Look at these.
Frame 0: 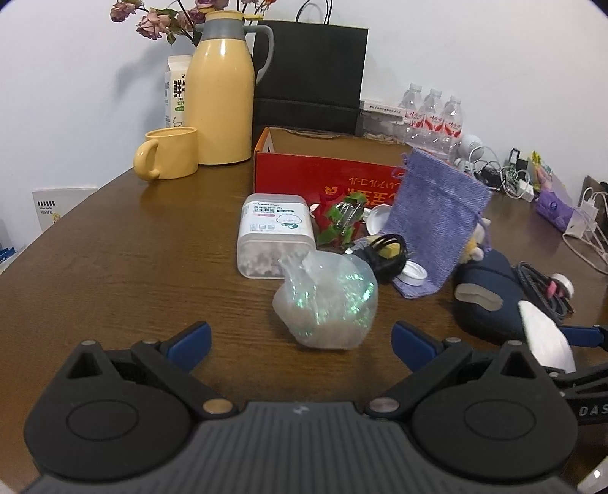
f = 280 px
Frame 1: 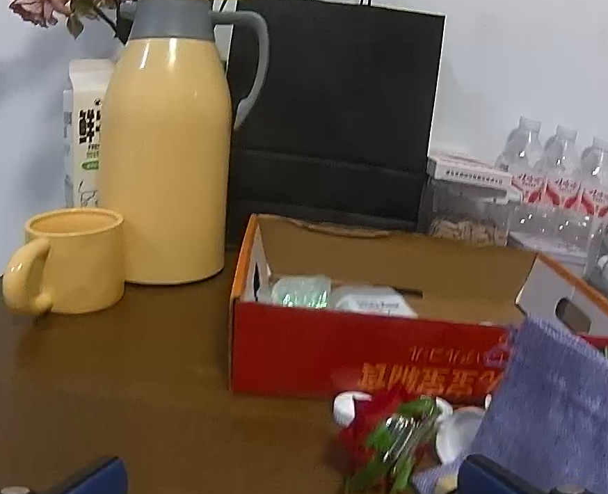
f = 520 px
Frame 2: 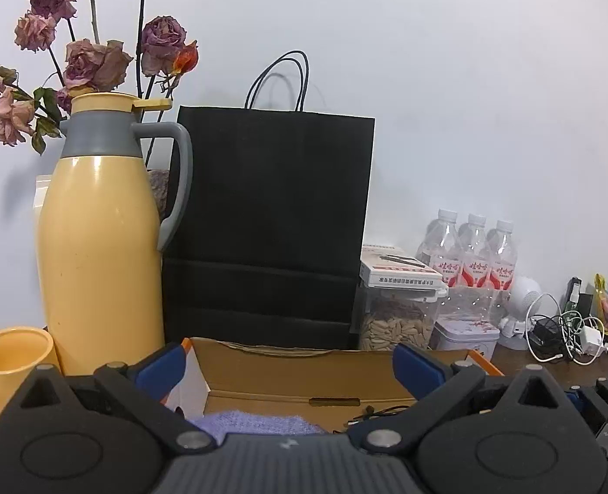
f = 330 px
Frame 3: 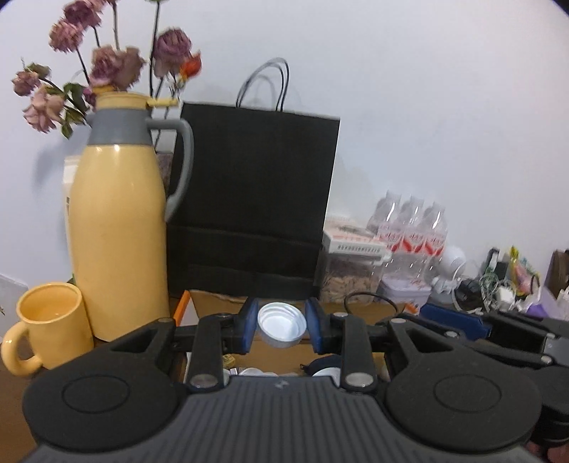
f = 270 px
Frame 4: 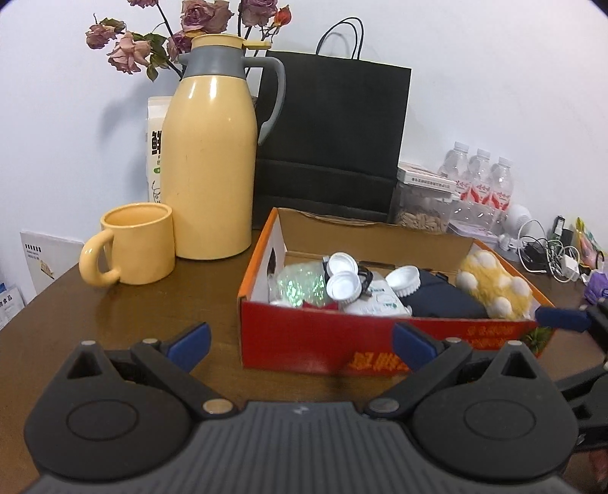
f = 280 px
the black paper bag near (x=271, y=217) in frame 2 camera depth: 39.9 cm
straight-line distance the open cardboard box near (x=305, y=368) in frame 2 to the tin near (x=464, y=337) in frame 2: 24.7 cm
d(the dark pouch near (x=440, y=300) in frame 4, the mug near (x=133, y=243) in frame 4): 33.9 cm
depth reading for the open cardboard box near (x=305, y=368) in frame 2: 32.4 cm
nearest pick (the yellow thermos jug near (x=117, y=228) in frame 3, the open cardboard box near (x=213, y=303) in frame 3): The yellow thermos jug
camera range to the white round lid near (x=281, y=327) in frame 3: 13.2 cm
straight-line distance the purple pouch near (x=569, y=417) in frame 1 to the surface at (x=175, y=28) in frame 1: 46.5 cm
